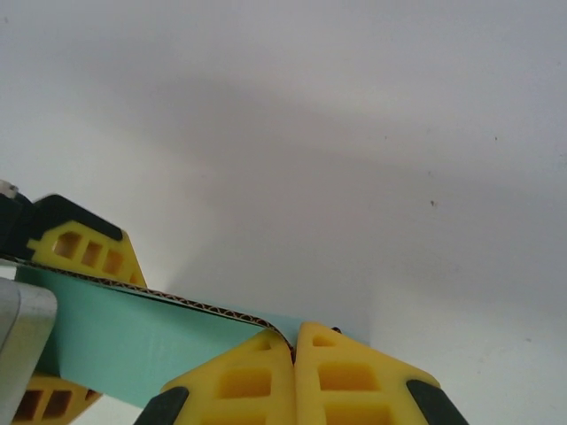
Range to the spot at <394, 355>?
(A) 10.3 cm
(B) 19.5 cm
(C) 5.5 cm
(B)

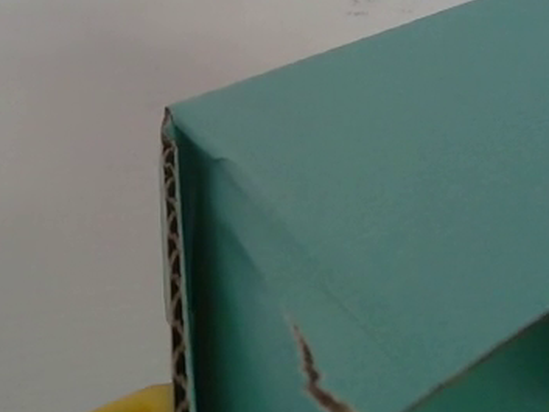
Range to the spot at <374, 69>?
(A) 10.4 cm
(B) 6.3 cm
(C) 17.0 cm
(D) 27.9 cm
(A)

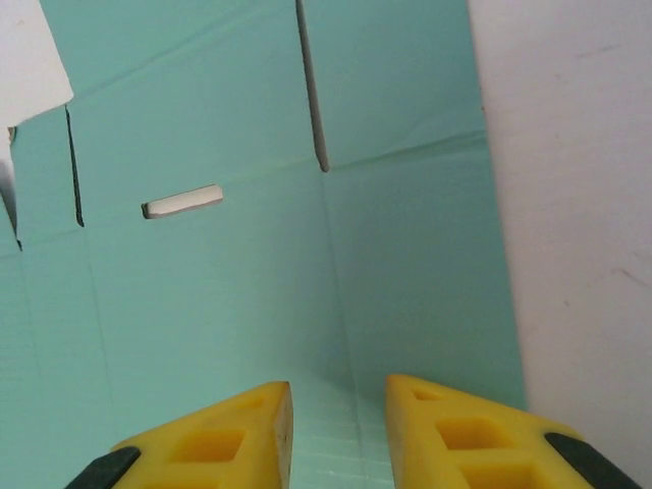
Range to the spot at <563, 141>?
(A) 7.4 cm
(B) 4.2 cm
(A)

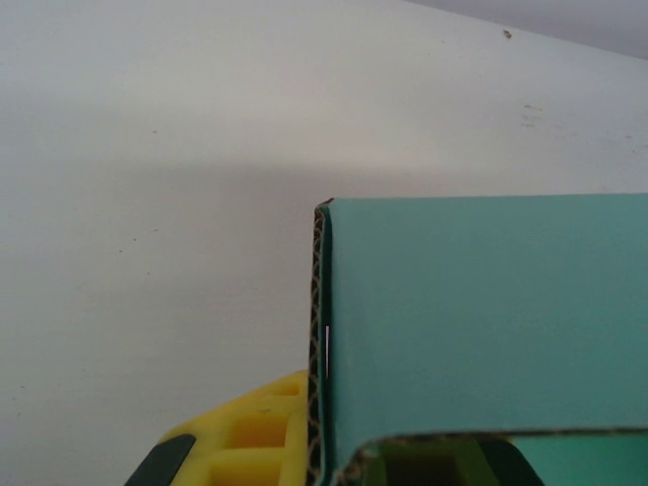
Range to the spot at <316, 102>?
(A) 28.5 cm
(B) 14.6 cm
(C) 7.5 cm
(A)

